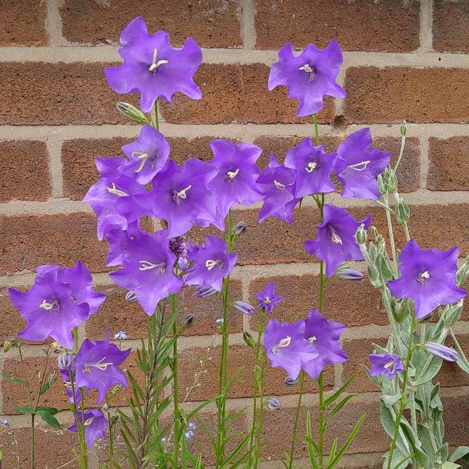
If you measured the red brick seen at <238, 99> with a tape, what would you get along its longest side?
A. 455 millimeters
B. 1818 millimeters
C. 228 millimeters
D. 910 millimeters
C
What's the z-distance of the red brick seen at <238, 99> from the camera?
A. 3514 millimeters
B. 1923 millimeters
C. 1053 millimeters
C
